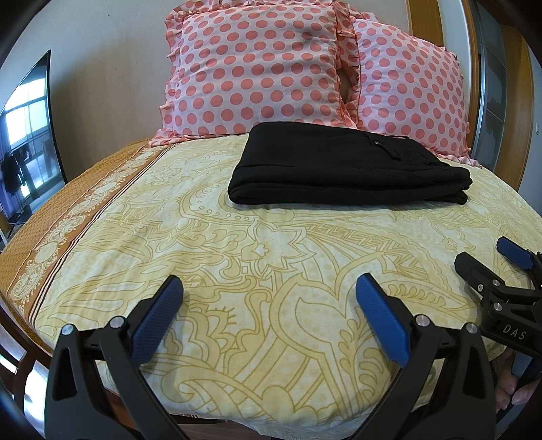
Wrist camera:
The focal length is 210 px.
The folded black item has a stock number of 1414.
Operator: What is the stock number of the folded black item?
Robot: The folded black item's stock number is 1414.
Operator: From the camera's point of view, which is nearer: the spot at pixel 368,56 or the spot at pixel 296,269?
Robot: spot at pixel 296,269
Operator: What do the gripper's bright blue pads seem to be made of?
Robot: They seem to be made of a soft, rubbery material.
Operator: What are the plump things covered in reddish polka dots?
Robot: Pillows
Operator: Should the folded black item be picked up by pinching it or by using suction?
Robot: Pinching
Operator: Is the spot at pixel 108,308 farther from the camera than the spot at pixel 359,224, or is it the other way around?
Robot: spot at pixel 359,224
